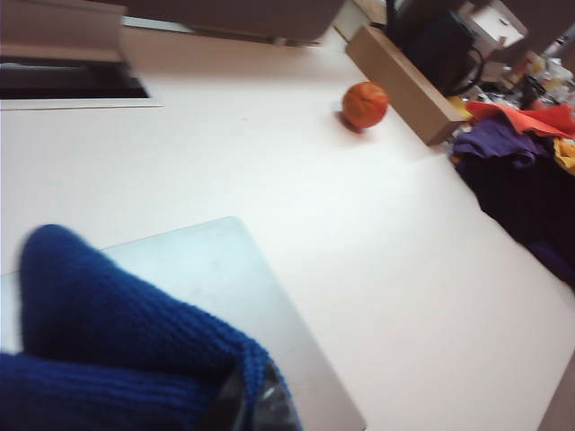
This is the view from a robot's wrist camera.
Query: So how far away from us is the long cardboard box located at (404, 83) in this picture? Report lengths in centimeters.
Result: 83.1
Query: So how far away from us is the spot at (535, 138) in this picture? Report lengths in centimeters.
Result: 75.8
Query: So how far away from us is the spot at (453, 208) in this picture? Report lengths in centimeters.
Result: 71.2
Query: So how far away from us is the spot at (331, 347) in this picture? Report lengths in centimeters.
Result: 40.0
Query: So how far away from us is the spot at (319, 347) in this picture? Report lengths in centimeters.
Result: 36.7
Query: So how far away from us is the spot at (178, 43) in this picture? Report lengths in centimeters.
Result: 59.9
